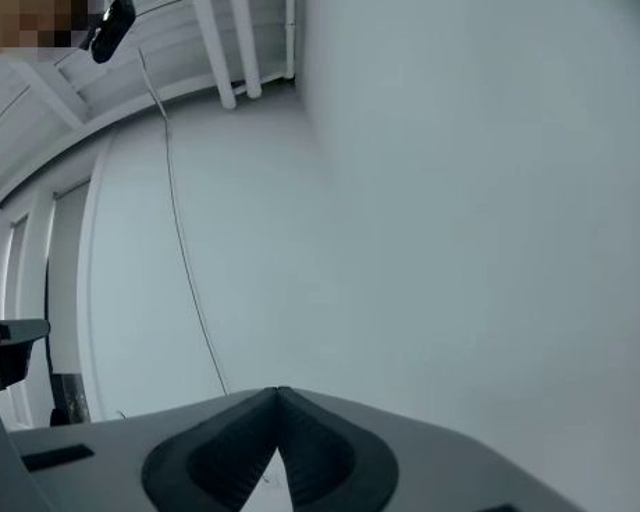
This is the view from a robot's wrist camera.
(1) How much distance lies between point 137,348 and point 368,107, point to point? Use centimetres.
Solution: around 139.9 cm
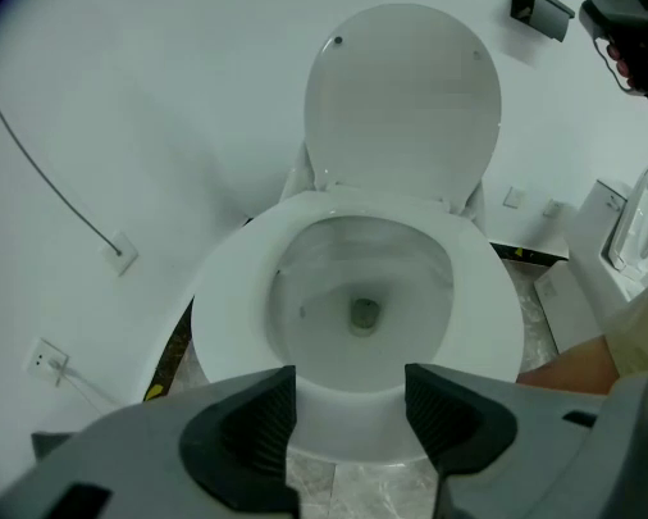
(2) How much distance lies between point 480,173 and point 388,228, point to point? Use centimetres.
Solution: around 21.4 cm
